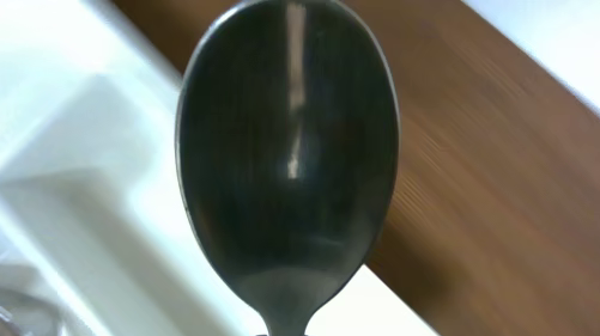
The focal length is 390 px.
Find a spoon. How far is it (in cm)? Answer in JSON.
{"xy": [289, 118], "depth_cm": 8.7}
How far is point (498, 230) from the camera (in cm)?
24.3
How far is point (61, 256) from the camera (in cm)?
21.0
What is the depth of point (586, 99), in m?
0.247
